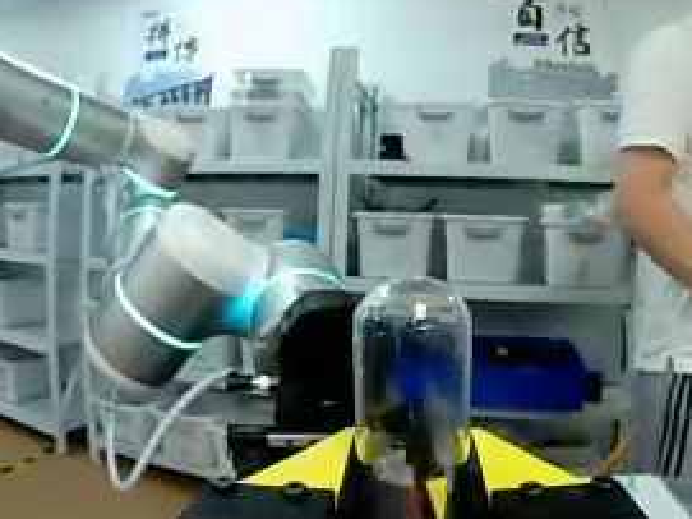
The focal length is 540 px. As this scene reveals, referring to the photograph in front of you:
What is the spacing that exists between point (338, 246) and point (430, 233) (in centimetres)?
32.9

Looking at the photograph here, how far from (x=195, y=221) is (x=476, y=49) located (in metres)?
2.169

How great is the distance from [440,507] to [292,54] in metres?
2.665

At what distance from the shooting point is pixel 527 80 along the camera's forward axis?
2220mm

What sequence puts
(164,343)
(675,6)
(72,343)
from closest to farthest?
(164,343) → (675,6) → (72,343)

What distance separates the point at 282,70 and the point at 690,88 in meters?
1.614

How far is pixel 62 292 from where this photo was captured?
250.8 cm

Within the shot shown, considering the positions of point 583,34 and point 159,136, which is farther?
point 583,34

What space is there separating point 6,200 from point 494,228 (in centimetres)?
288.2

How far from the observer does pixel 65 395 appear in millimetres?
2436

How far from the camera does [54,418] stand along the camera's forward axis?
232.4 cm

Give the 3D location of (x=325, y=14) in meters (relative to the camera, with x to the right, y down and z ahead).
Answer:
(-0.127, -1.207, 2.482)

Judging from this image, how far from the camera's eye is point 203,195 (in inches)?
102.41

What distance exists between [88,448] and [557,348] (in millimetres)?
2272

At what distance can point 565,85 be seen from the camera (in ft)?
7.128

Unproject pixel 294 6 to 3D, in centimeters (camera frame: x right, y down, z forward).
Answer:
(-28.8, -127.5, 252.7)

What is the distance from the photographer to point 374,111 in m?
2.292

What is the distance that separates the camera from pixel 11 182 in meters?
2.844

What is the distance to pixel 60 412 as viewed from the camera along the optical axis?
2329 millimetres

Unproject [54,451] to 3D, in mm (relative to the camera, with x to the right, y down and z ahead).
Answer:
(-1476, 946, 2291)

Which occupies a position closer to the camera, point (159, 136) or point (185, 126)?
point (159, 136)

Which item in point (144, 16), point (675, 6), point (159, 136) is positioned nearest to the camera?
point (159, 136)
